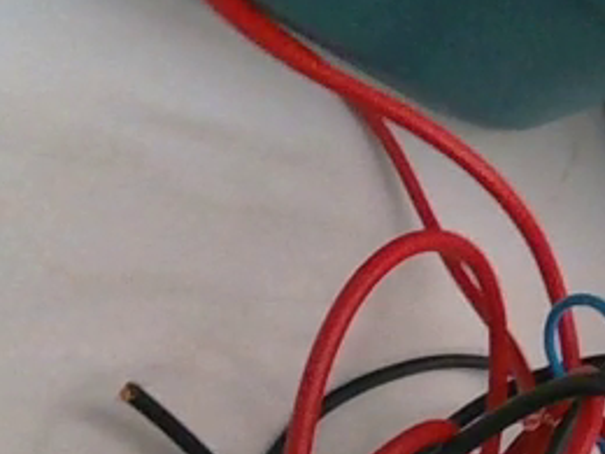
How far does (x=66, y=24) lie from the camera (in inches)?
6.48

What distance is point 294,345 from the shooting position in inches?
6.75

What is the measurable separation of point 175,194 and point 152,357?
30 millimetres

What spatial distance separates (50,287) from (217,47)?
60 millimetres

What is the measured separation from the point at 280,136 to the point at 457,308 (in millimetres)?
54

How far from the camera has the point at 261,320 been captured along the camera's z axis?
169mm

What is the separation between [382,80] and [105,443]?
0.098 m

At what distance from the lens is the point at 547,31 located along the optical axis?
165mm

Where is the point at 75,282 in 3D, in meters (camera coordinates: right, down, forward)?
(-0.036, 0.009, 0.151)

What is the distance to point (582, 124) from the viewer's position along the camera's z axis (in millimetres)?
248

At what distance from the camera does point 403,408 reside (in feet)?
0.598

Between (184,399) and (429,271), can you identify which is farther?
(429,271)

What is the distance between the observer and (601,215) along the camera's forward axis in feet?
0.793

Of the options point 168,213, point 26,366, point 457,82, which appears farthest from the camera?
point 457,82

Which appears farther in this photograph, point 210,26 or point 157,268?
point 210,26

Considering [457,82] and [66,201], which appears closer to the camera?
[66,201]

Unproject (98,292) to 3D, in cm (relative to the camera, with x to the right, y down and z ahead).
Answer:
(-3.3, 1.1, 15.3)

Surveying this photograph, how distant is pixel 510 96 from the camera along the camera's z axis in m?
0.193

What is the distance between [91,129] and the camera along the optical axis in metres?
0.161

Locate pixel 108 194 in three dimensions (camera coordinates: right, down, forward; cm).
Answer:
(-3.2, -0.5, 15.9)

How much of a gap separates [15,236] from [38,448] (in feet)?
0.108

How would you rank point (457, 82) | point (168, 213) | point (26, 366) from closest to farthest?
point (26, 366)
point (168, 213)
point (457, 82)

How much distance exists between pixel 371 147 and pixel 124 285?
6.7cm
